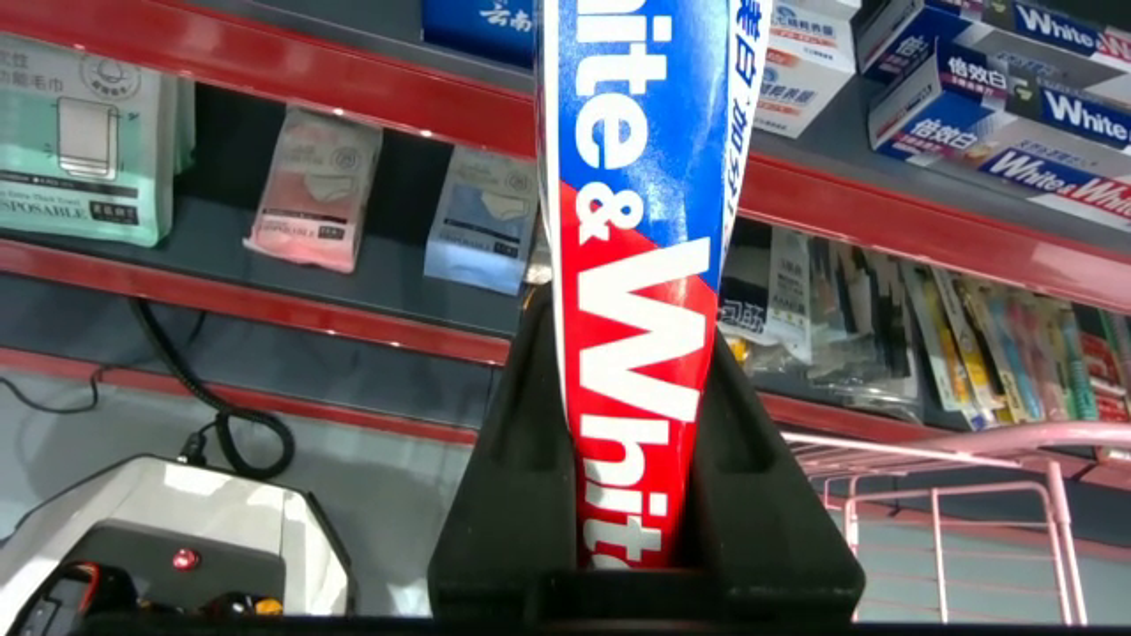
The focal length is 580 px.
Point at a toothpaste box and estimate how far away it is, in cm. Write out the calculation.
Pixel: (976, 121)
Endpoints: (994, 188), (1031, 73)
Apparent size = √((1031 − 994)² + (188 − 73)²) = 121 px
Physical size ≈ 6.6 cm
Depth = focal length × physical size ÷ apparent size = 580 × 6.6 ÷ 121 = 31.6 cm
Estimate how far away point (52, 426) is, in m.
0.979
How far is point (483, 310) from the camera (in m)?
0.703
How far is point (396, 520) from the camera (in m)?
1.038
